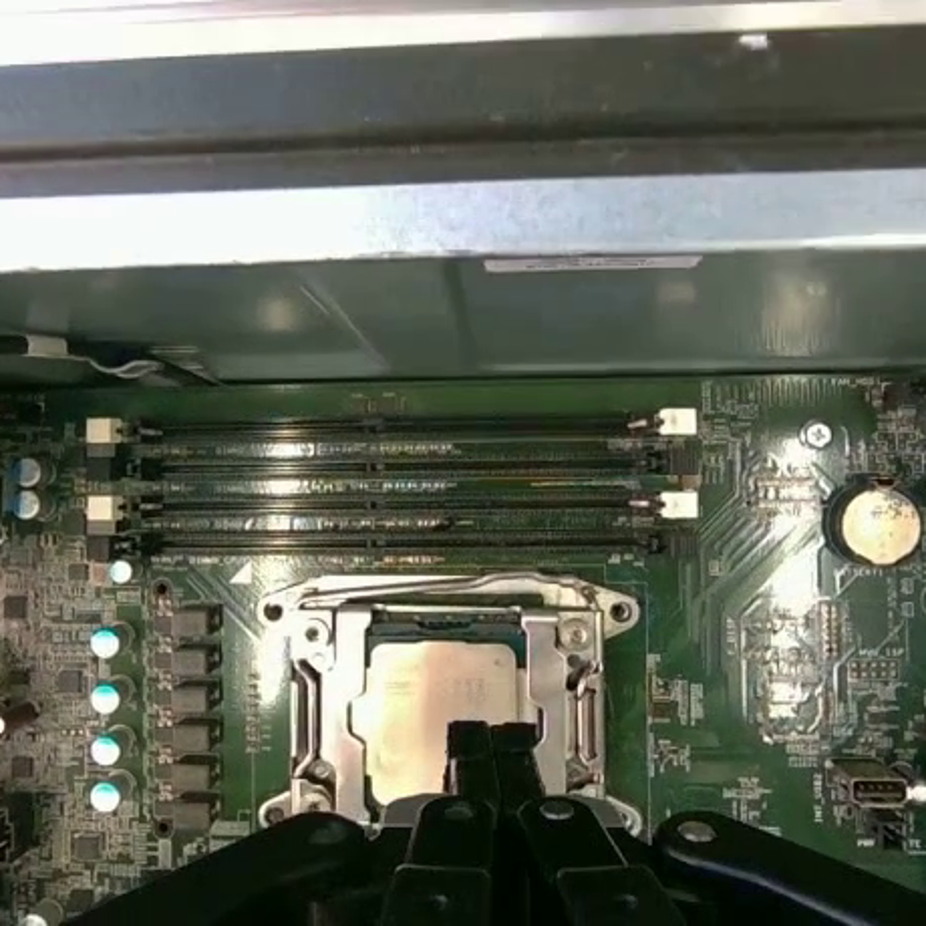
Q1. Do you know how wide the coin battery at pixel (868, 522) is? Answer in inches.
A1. roughly 0.9 inches

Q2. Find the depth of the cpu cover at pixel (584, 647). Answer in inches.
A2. Maybe 8.2 inches.

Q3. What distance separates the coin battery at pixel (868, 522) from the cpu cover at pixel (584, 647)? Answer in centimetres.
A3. It comes to 8.0 centimetres.

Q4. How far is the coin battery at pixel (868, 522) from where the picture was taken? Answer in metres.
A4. Somewhere near 0.205 metres.

